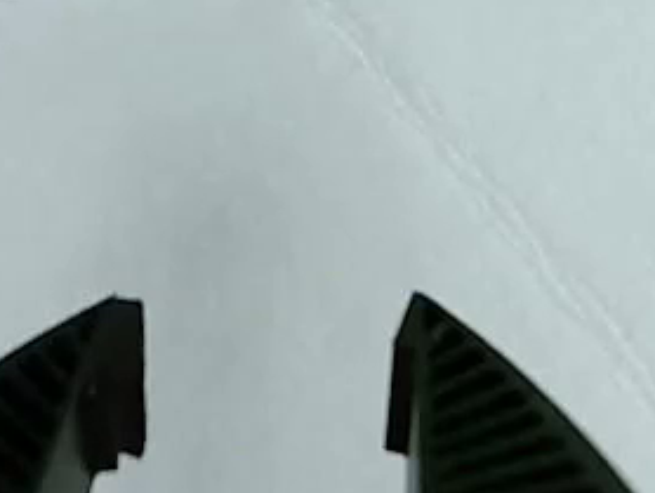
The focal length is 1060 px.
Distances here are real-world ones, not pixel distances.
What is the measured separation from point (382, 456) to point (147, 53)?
0.175 m

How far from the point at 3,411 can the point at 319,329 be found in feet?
0.766

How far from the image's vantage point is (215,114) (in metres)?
0.382

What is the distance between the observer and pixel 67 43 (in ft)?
1.297

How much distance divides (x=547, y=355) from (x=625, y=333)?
0.026 meters

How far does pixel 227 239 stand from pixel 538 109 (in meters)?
0.124

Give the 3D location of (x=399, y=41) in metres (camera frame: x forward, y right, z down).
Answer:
(0.406, 0.027, -0.078)

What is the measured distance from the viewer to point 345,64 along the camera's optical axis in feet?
1.305

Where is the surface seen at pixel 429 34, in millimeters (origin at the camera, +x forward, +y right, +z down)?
(409, 39, -81)

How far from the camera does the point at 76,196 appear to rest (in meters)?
0.359

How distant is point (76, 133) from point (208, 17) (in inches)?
2.91

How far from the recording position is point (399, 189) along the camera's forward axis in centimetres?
36.9

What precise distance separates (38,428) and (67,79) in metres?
0.298

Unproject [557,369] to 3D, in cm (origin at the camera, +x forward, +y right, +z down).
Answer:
(33.6, 6.8, 3.6)

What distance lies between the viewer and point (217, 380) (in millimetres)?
327

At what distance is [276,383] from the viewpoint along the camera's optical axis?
0.328 m

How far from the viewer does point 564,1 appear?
421 millimetres

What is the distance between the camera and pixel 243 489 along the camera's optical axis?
310mm
